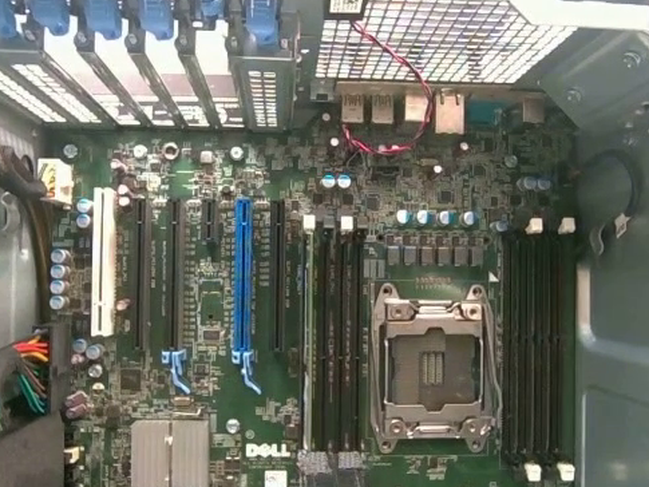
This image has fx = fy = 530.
Prompt: Which is closer to the camera if you compare pixel (244, 83) and the socket seen at (434, 361)?
Response: pixel (244, 83)

Prompt: Estimate how far from the lens pixel (452, 4) is.
Response: 219 millimeters

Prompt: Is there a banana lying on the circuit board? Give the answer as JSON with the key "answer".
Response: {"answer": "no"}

Prompt: Farther one, pixel (159, 170) or pixel (123, 0)?
Response: pixel (159, 170)

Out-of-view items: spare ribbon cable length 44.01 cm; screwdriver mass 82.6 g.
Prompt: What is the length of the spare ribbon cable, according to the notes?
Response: 44.01 cm

Prompt: How far is the motherboard seen at (440, 201) from me, looking through this camera?
Response: 332 millimeters

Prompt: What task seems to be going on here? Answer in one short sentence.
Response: Someone or something seems to be assembling or servicing a desktop computer.

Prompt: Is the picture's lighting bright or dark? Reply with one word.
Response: Bright

